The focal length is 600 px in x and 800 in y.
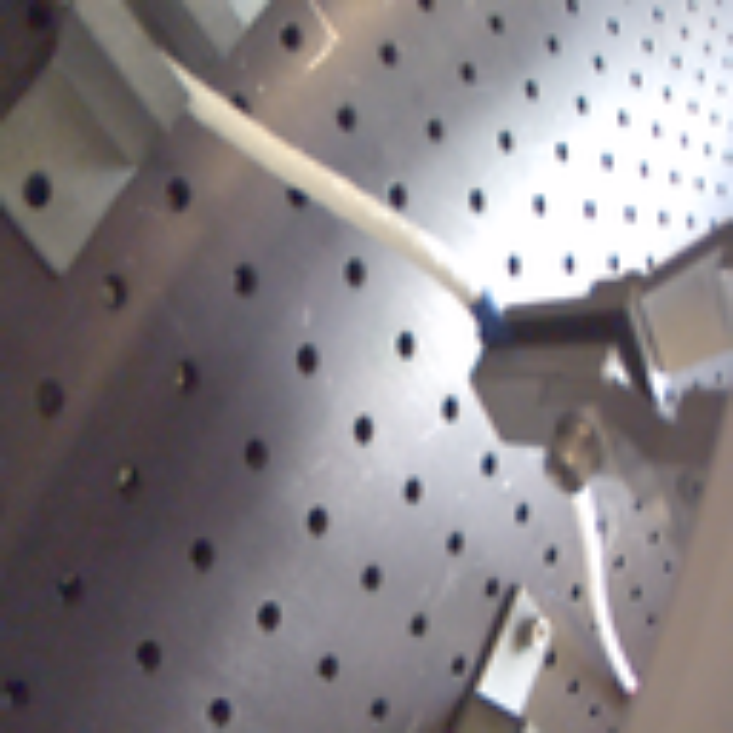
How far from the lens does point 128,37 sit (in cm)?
10.0

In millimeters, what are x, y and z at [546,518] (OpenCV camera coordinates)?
(64, 40, 212)

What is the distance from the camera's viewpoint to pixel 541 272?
20.7 cm

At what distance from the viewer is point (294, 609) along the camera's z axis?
0.502ft

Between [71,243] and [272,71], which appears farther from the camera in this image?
[272,71]

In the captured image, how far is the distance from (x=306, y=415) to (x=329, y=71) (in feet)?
0.229

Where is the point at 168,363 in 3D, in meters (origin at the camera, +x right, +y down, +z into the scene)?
(-0.047, -0.001, 0.133)

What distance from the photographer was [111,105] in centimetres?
11.1

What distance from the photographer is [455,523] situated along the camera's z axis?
18.5cm

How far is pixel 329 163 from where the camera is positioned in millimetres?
156

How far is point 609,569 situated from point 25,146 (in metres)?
0.240

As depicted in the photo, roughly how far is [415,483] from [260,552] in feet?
0.172

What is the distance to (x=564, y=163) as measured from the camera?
214 millimetres

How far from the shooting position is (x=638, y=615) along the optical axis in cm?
25.7

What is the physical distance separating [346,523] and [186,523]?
45mm

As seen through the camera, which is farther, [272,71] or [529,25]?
[529,25]

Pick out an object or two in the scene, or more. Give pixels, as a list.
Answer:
- cable [317,191]

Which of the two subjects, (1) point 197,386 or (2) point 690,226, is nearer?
(1) point 197,386
